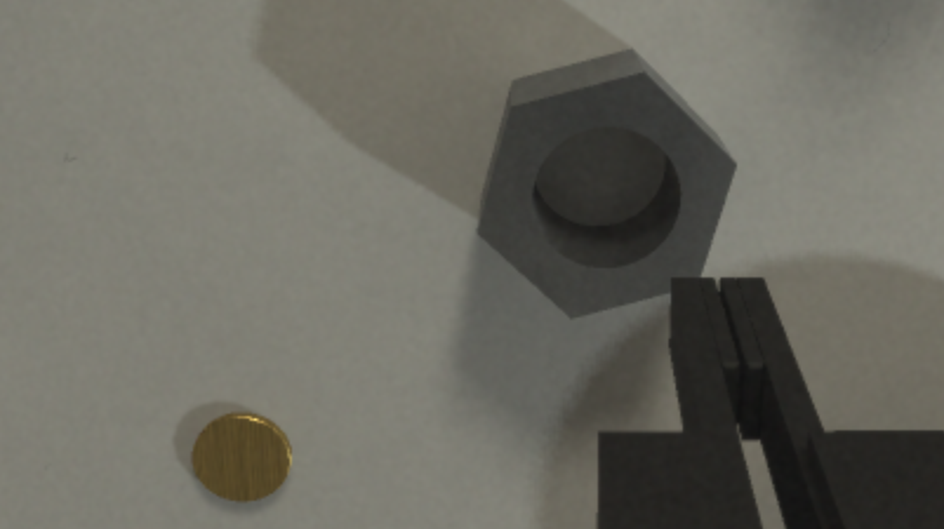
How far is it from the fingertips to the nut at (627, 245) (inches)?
Approximately 1.5 in.
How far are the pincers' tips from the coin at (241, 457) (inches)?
Approximately 4.2 in.
